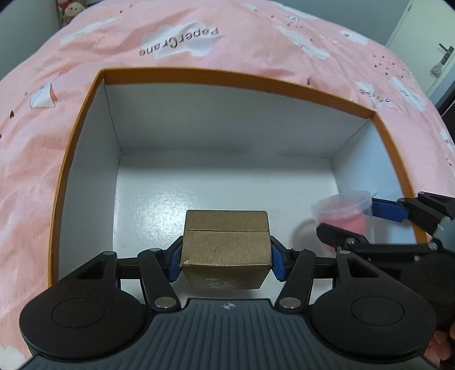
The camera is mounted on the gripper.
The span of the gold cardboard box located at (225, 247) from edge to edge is five centimetres.
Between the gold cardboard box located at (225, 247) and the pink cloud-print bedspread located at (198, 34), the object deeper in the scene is the pink cloud-print bedspread.
